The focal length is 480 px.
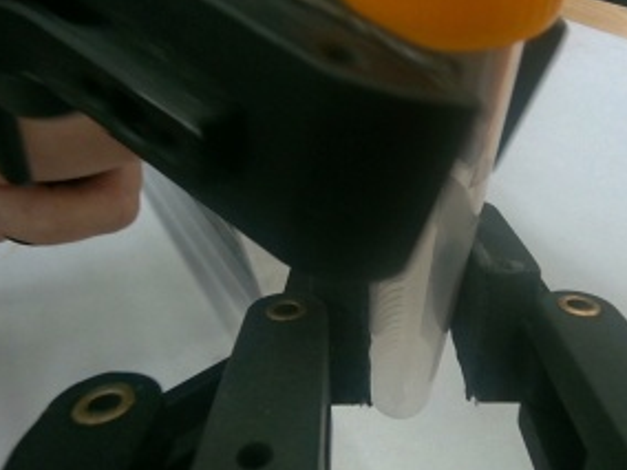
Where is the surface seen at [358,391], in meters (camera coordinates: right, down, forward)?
(0.008, 0.028, 0.084)

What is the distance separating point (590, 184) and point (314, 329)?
0.25 meters

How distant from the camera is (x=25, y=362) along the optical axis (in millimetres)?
241

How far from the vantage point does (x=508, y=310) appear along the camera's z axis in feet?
0.25

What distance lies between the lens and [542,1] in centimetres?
4.7

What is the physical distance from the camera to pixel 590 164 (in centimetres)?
26.9

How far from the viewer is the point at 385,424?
0.608 ft

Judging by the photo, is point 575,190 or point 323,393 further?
point 575,190

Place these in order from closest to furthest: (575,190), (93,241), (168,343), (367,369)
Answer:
(367,369), (168,343), (575,190), (93,241)

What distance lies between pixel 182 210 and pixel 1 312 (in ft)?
0.34

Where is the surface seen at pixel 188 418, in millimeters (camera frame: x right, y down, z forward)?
(-17, 26, 70)

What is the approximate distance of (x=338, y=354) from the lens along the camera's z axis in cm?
8.2

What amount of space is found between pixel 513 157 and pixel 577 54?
14.9 centimetres

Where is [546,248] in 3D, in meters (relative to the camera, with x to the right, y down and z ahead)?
(0.119, 0.007, 0.232)

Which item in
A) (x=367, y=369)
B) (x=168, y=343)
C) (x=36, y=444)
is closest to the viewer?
(x=36, y=444)

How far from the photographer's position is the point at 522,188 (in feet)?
0.87

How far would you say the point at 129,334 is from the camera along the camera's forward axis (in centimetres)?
24.1

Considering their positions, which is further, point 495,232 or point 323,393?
point 495,232

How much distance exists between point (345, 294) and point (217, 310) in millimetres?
172

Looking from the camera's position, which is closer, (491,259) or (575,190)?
(491,259)

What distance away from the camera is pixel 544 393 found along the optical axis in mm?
72

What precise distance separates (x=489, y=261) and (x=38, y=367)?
0.23 meters

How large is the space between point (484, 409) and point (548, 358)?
129mm
